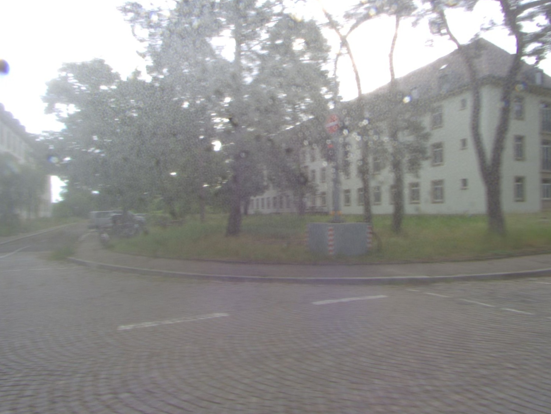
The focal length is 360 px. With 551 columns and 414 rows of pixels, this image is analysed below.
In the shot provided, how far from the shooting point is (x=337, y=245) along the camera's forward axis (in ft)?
33.3

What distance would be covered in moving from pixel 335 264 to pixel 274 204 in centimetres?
6094

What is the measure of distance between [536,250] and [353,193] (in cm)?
3604

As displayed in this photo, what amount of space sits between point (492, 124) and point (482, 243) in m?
23.3

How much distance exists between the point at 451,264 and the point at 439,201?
90.8 ft

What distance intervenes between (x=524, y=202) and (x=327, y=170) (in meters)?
26.0

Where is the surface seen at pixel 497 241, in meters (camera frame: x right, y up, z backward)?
(7.37, -1.09, -11.96)

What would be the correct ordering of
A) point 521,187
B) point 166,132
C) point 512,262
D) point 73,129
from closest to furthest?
point 512,262
point 166,132
point 73,129
point 521,187

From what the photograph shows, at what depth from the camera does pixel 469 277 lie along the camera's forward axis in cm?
818

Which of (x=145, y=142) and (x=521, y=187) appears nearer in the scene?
(x=145, y=142)

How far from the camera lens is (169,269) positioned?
31.5 ft

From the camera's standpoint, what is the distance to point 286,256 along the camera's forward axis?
34.0 ft

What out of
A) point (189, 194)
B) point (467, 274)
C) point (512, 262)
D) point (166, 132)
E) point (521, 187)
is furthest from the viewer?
point (189, 194)

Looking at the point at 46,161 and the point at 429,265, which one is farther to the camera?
the point at 46,161

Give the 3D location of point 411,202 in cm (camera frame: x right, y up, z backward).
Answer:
(1447, 46, -3847)

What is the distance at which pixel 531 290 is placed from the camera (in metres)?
6.95

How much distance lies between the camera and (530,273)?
8.60 m

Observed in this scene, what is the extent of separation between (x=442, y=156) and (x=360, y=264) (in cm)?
3195

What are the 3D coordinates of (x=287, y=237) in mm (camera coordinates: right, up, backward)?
(586, -1389, -17032)

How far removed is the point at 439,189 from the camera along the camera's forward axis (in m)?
35.3

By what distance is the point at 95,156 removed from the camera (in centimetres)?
2602

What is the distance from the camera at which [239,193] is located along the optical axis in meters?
17.8

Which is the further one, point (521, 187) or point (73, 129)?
point (521, 187)
